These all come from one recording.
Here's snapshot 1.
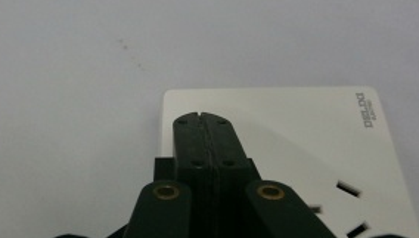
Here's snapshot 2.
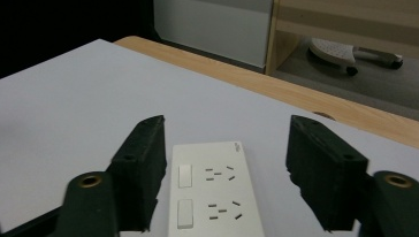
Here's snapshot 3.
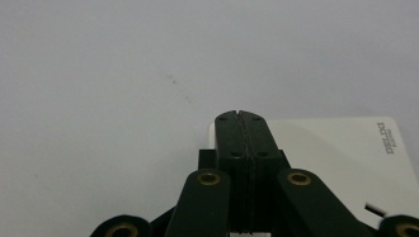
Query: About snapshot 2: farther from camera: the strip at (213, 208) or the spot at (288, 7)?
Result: spot at (288, 7)
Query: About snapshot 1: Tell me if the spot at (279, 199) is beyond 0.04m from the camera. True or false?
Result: true
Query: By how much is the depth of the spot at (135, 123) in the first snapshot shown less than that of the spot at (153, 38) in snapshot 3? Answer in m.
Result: 0.043
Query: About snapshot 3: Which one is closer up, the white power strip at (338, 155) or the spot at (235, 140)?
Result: spot at (235, 140)
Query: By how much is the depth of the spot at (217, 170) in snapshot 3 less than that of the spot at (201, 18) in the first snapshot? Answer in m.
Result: 0.106
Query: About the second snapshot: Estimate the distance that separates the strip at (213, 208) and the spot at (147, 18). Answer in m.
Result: 1.720
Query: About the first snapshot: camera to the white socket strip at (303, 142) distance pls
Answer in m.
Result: 0.121
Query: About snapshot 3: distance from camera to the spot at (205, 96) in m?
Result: 0.165
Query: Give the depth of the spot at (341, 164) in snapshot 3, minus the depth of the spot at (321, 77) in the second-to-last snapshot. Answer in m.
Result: -1.526
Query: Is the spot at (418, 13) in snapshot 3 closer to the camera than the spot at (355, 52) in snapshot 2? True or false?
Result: true
